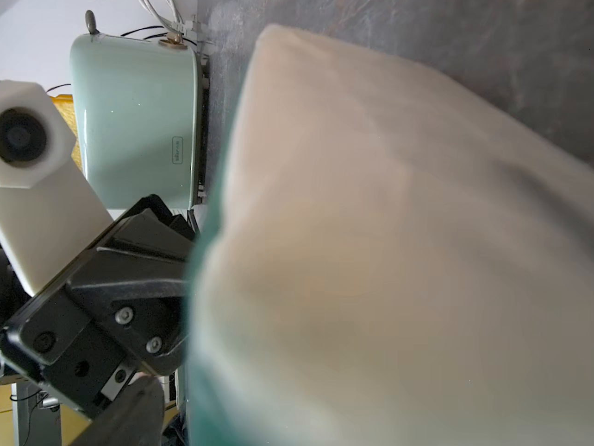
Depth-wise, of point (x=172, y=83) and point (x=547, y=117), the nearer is point (x=547, y=117).
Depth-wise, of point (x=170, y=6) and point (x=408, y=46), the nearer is point (x=408, y=46).
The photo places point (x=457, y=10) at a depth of 8.3 centimetres.
